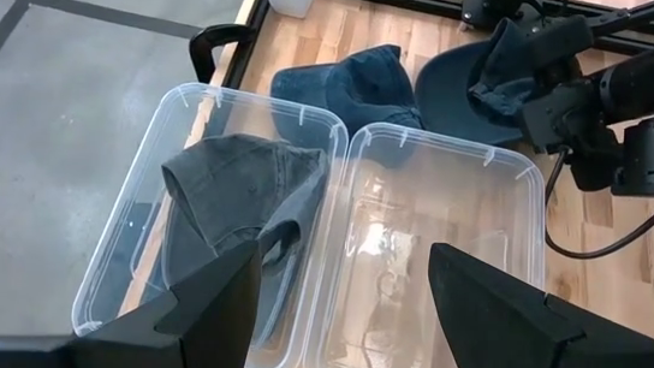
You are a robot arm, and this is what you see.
Q: what depth is the point at column 459, row 241 at
Reply in plain English.
A: In this image, the depth of the point at column 459, row 241 is roughly 50.0 centimetres.
Q: From where this photo was taken, how far away is the point at column 462, row 39? Reply in plain English.
A: In camera coordinates, the point at column 462, row 39 has a depth of 62.9 centimetres.
Q: Estimate the distance between the camera and the point at column 391, row 361. Reply in plain English.
A: From where the picture was taken, the point at column 391, row 361 is about 44.0 centimetres away.
Q: Depth reading at the point at column 505, row 340? Reply in plain English.
A: The distance between the camera and the point at column 505, row 340 comes out to 7.3 centimetres.
Q: what depth is the point at column 360, row 146 at
Reply in plain English.
A: The distance from the camera to the point at column 360, row 146 is 37.8 centimetres.
